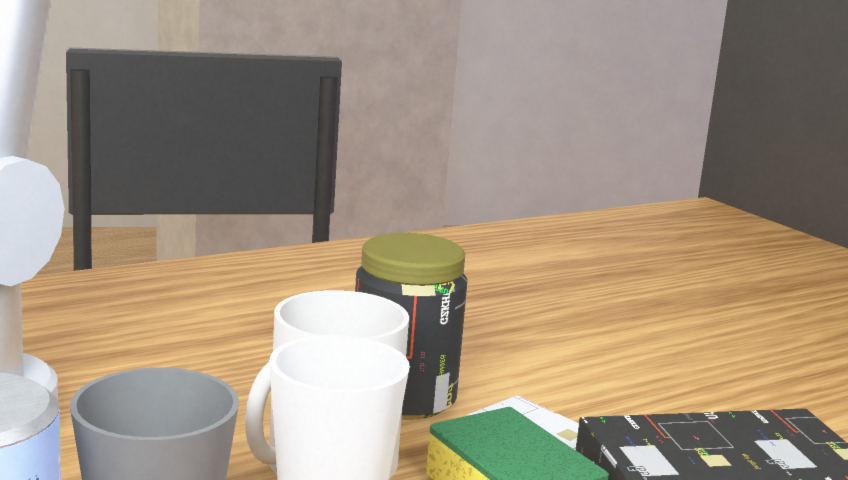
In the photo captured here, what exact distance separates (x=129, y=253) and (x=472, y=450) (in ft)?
9.64

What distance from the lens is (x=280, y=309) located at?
686 millimetres

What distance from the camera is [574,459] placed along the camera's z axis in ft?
2.18

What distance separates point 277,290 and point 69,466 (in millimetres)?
326

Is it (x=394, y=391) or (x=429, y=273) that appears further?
(x=429, y=273)

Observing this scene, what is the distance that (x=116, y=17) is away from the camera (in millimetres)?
3497

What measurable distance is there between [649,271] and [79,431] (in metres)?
0.68

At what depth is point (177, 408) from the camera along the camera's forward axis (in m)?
0.60

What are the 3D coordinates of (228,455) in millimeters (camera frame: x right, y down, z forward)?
(-95, 104, 569)

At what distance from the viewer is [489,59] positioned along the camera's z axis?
12.584ft

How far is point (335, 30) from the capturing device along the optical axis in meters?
2.92

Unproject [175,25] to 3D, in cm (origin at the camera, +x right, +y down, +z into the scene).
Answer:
(-60.3, -52.1, 284.8)

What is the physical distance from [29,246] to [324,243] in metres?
0.47

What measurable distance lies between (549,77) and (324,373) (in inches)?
132.90

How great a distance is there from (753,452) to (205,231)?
2.32 m

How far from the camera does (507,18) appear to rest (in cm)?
380.8

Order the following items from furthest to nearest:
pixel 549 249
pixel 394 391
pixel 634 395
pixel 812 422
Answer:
pixel 549 249 → pixel 634 395 → pixel 812 422 → pixel 394 391

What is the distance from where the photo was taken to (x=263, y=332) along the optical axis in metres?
0.90

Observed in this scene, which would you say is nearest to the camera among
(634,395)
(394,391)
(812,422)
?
(394,391)

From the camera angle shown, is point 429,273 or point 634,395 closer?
point 429,273

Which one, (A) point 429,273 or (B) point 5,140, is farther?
(A) point 429,273

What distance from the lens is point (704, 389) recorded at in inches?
33.74

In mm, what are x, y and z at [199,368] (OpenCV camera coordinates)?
(-158, 90, 826)
